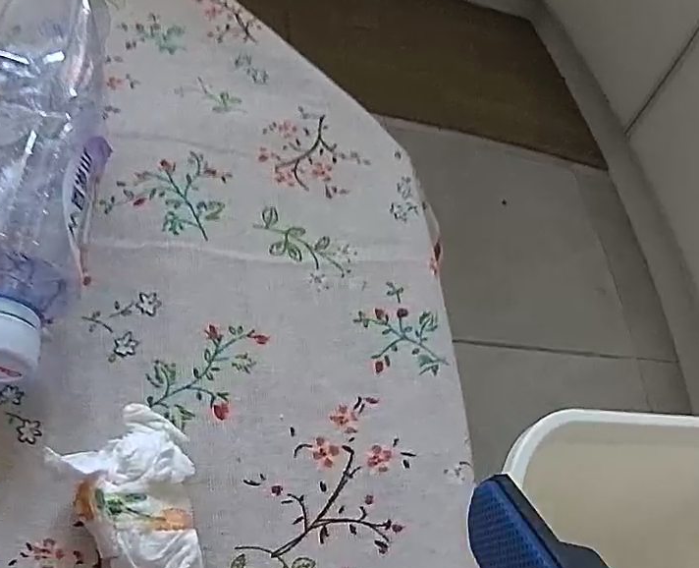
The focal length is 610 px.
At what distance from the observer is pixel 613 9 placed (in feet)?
2.525

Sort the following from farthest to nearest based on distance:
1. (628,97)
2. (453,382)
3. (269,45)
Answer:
1. (628,97)
2. (269,45)
3. (453,382)

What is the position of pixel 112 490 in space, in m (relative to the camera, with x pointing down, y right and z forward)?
(0.059, -0.066, 0.155)

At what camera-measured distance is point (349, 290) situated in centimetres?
24.9

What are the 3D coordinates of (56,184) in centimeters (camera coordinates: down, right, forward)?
(-3.4, -9.4, 18.0)

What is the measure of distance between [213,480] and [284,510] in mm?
26

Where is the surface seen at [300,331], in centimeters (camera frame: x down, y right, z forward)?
(1.8, -1.8, 23.0)

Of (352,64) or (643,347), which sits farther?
(352,64)

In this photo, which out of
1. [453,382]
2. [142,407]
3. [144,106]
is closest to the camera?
[142,407]

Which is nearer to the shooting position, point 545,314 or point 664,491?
point 664,491

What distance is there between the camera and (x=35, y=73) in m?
0.203

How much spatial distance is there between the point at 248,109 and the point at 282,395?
14.9 centimetres

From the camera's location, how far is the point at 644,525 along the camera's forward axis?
1.050 ft

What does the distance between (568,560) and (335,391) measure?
0.145m

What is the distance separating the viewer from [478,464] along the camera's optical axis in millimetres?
523

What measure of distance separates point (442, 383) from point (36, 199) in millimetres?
165

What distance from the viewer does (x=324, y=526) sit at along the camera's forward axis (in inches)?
7.56

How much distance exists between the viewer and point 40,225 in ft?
0.561

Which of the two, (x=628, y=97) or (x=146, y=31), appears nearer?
(x=146, y=31)

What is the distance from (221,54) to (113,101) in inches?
2.92

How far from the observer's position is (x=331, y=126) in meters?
0.300

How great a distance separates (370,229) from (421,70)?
631 mm

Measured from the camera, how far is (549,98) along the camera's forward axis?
906mm
